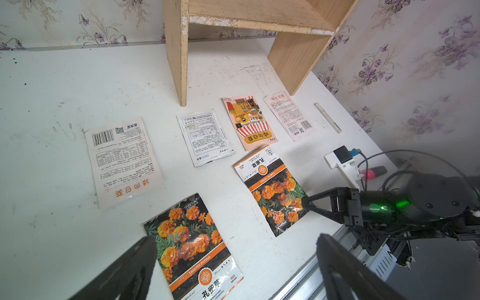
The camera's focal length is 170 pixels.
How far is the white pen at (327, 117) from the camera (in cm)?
58.6
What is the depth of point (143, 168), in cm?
35.3
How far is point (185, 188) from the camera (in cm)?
36.1
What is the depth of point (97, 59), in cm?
45.3
